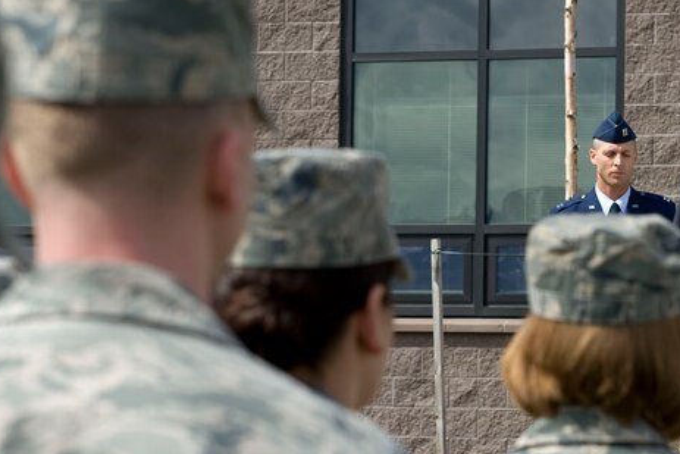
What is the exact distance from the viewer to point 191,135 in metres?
1.86

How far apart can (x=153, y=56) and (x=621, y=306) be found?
3.90 feet

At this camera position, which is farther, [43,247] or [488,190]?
[488,190]

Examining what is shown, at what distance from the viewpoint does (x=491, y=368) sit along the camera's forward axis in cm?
1282

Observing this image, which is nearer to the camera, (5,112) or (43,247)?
(5,112)

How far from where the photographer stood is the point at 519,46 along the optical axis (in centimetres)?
1312

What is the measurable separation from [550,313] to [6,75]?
1720 millimetres

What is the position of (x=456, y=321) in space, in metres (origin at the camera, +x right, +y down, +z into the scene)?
(0.74, 0.60, 12.90)

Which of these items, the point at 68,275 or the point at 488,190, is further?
the point at 488,190

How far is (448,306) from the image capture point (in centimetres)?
1315

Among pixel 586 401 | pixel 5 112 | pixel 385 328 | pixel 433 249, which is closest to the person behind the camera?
pixel 5 112

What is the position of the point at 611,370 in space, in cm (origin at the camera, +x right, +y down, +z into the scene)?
(38, 20, 284)

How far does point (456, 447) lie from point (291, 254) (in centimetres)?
1064

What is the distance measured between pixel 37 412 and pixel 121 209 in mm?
206

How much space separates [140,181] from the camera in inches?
72.0

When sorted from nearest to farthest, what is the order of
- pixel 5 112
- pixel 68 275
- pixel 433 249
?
1. pixel 5 112
2. pixel 68 275
3. pixel 433 249

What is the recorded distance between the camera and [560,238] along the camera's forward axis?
299 centimetres

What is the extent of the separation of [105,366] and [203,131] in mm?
252

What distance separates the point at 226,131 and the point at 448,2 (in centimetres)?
1154

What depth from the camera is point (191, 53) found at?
1893mm

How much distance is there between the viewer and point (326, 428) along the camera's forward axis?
1716mm

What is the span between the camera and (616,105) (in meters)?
12.8

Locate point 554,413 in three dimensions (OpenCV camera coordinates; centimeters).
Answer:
(31, 27, 289)
